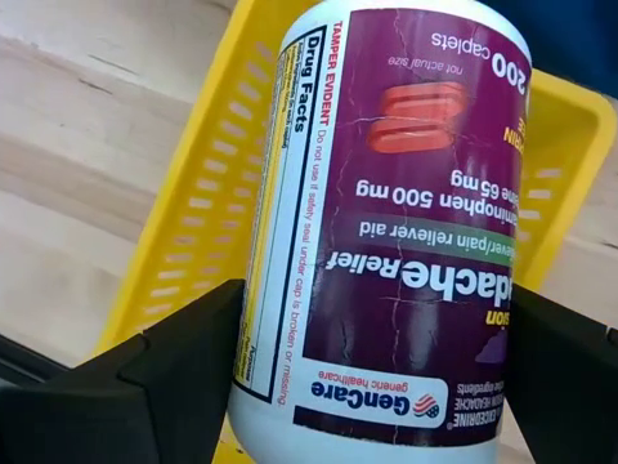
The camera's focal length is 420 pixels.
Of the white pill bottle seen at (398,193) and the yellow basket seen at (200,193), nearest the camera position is the white pill bottle.
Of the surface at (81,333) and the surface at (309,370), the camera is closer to the surface at (309,370).
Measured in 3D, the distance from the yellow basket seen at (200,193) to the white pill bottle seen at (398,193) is 8.8 cm.
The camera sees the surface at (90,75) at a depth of 22.8 cm.
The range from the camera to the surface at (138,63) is 22.1 cm.
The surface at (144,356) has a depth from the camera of 6.7 cm.
